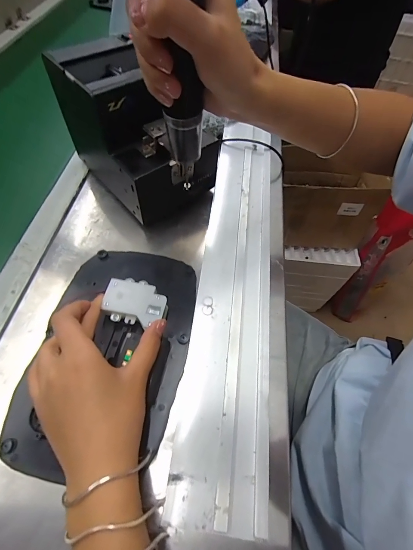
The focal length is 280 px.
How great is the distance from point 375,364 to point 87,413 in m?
0.349

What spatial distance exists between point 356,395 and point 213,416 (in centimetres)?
21.3

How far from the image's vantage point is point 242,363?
10.37 inches

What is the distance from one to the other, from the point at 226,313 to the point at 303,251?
723 millimetres

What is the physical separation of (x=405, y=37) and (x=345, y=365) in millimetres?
1760

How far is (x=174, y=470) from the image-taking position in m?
0.217

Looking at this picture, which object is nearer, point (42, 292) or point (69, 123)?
point (42, 292)

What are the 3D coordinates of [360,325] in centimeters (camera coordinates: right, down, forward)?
(60.1, 19.7, 110.8)

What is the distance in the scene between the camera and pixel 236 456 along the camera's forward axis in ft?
0.730

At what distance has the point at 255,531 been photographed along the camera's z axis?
198mm

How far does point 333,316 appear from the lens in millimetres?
1123

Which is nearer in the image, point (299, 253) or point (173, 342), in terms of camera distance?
point (173, 342)

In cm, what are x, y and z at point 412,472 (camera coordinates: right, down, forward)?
(13.9, 13.3, 19.2)

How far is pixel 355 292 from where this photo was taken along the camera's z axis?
101.0 centimetres

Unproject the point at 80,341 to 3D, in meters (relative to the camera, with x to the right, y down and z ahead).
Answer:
(-0.097, 0.051, 0.218)

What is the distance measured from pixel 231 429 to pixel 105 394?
4.13 inches

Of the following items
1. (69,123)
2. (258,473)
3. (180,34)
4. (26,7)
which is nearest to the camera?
(180,34)

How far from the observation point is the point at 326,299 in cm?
104.9

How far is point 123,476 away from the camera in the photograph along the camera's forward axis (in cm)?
18.4

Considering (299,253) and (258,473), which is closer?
(258,473)

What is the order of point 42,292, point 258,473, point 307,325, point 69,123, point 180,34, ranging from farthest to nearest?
point 307,325
point 69,123
point 42,292
point 258,473
point 180,34

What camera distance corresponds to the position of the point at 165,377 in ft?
0.888

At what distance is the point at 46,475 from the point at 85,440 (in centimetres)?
7.6
